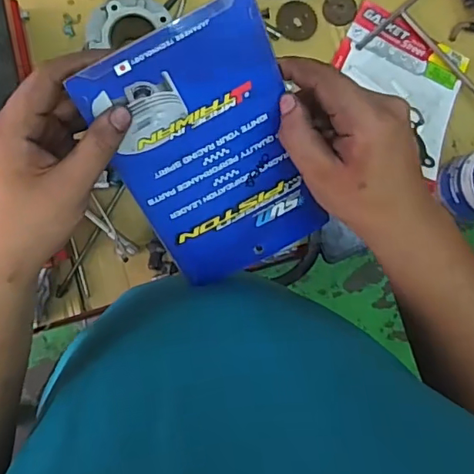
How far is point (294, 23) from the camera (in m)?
0.775
